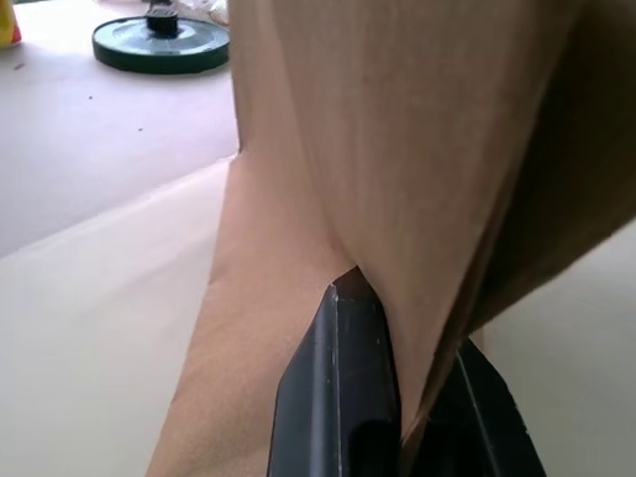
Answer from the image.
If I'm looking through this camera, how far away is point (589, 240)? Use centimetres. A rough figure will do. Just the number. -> 7
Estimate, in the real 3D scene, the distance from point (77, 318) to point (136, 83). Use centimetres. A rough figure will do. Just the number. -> 26
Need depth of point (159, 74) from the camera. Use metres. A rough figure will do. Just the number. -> 0.42
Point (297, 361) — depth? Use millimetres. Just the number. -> 69
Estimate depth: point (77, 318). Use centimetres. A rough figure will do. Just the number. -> 20
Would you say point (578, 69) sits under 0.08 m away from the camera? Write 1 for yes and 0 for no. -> 1
